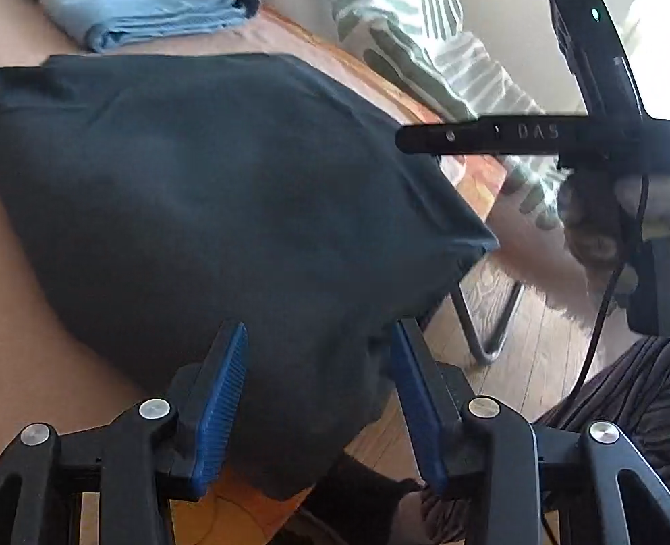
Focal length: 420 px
Q: If I'm looking through this camera, how far away is the dark pants near 206,206?
A: 177 millimeters
Q: Camera distance of the surface at 532,196?
A: 521 millimeters
